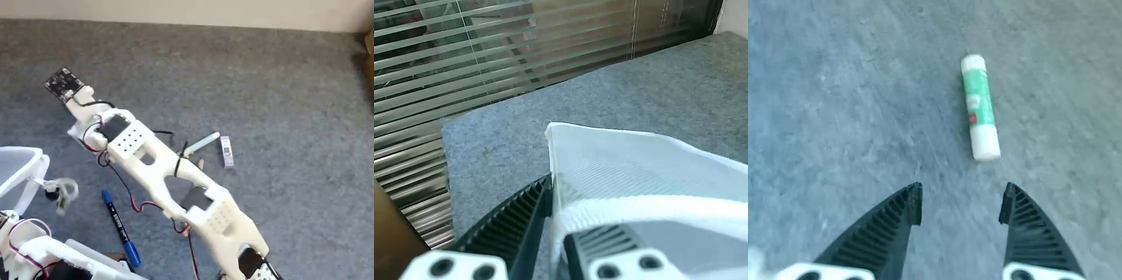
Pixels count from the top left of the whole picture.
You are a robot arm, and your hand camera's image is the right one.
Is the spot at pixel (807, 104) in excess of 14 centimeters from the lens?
Yes
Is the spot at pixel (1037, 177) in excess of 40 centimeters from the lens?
No
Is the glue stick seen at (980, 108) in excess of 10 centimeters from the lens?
Yes
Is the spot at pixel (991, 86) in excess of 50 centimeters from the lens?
No
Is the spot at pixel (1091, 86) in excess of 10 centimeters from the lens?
Yes
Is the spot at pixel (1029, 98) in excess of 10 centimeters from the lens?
Yes
